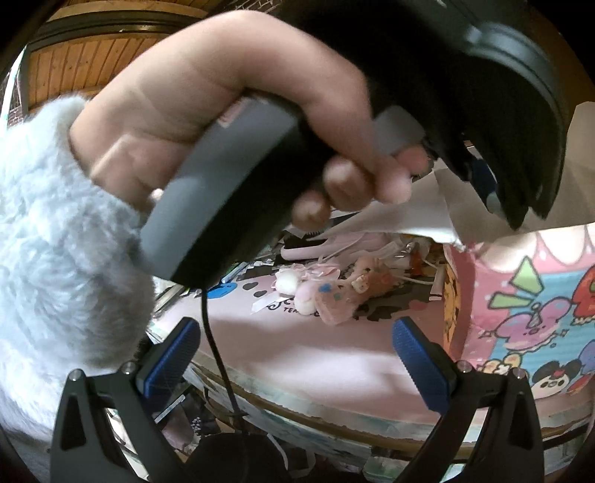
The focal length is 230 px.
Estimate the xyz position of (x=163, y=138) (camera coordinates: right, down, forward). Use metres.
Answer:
(-0.043, -0.037, 0.057)

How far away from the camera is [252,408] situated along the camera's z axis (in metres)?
0.21

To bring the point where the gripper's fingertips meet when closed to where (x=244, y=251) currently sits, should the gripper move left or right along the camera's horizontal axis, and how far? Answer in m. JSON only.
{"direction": "left", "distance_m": 0.019}

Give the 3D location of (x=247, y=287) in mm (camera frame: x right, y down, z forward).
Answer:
(-87, 63, 394)

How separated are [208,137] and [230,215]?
0.03 m

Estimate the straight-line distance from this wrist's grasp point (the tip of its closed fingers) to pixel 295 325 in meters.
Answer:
0.15

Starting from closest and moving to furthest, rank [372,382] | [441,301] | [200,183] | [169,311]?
[200,183] < [372,382] < [441,301] < [169,311]

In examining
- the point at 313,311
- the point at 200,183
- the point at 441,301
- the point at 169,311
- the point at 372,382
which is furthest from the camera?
the point at 169,311

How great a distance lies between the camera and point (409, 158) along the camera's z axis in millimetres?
66

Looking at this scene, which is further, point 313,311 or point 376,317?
point 313,311

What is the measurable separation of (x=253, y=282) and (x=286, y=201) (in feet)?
1.16

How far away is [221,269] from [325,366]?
0.16m

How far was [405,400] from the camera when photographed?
0.438 feet

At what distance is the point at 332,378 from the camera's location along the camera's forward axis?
0.18m

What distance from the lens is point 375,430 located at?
12.0 cm

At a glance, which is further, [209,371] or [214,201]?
[209,371]

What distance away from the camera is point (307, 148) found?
61 mm

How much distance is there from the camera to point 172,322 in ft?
1.12

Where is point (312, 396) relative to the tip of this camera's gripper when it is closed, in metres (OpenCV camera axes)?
(0.013, 0.088, 0.038)

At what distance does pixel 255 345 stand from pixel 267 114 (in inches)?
9.78

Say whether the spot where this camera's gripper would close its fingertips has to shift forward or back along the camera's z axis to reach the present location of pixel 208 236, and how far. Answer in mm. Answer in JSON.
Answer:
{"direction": "back", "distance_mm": 60}

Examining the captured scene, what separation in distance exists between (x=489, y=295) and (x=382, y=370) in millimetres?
137

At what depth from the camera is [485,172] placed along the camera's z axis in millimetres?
104

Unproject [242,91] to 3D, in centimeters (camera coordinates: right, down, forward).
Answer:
(-1.6, -4.8, 5.4)

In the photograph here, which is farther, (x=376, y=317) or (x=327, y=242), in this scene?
(x=327, y=242)

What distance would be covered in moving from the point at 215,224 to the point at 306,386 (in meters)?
0.17

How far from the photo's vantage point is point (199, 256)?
73 mm
